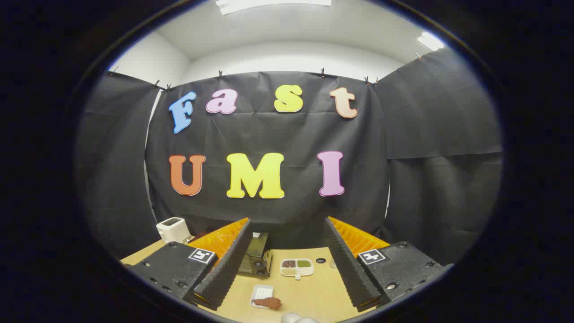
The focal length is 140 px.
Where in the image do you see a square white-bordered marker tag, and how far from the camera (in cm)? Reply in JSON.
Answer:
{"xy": [201, 255], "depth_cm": 5.7}

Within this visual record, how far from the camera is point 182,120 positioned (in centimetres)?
82.8

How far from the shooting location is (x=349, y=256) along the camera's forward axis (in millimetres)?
70

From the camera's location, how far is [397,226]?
642 mm

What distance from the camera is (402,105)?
25.30 inches

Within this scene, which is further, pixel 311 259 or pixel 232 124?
pixel 232 124

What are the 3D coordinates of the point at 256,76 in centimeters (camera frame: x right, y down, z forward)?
(-26.8, -76.5, 89.1)

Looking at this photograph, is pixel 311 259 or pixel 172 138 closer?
pixel 311 259

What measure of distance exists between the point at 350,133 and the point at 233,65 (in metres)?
1.180

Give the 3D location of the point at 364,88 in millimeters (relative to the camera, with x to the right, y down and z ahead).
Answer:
(600, -705, 901)

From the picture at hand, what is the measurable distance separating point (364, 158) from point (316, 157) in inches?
12.63

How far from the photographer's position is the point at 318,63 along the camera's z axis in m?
0.936

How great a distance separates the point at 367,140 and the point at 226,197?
999 mm

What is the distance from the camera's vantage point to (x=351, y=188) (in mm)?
838

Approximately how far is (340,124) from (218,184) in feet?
2.972

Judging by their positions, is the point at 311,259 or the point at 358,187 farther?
the point at 358,187

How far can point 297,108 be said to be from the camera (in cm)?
89.9

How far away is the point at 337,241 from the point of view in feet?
0.320
